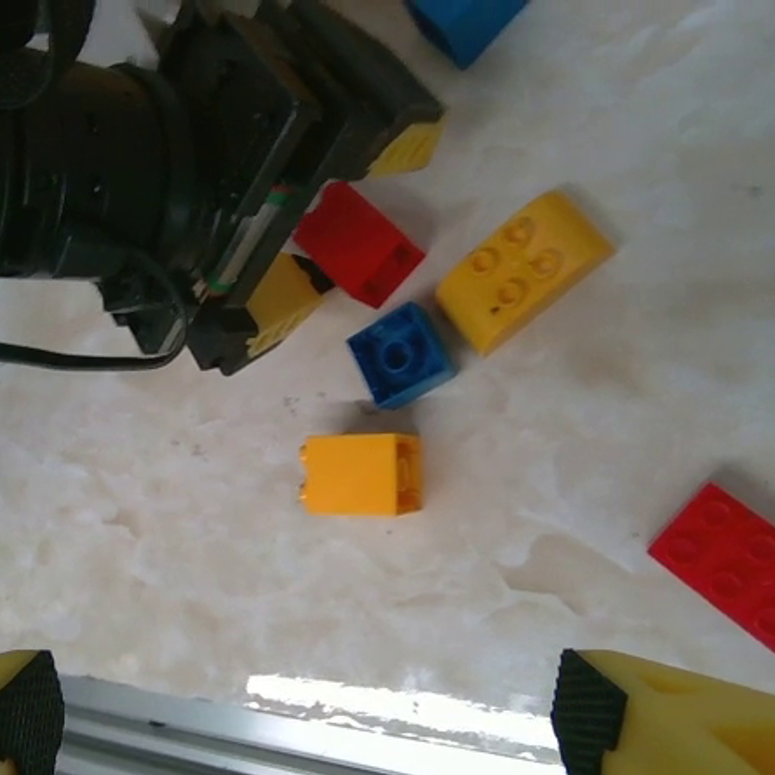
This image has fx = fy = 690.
**Which object has less sideways clearance from the picture's left border, the red lego at (751, 570) or the studded blue brick at (399, 352)?
A) the studded blue brick
B) the red lego**
A) the studded blue brick

**Suppose the red lego at (751, 570) got nudged directly toward the studded blue brick at (399, 352). Would it move to the left or right in the image?
A) right
B) left**
B) left

